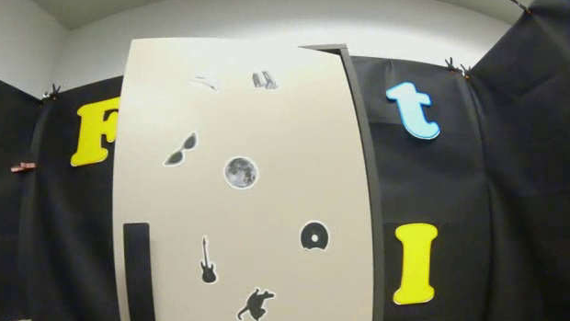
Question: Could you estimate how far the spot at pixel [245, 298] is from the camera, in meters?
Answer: 0.326 m

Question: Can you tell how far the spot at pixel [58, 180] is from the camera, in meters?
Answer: 0.868 m

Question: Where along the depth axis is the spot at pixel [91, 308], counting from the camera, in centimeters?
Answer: 70.0 cm

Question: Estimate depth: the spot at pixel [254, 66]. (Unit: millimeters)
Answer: 447 mm

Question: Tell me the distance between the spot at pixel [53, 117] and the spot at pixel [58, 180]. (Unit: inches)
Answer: 14.4 in

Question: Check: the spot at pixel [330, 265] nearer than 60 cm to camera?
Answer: yes

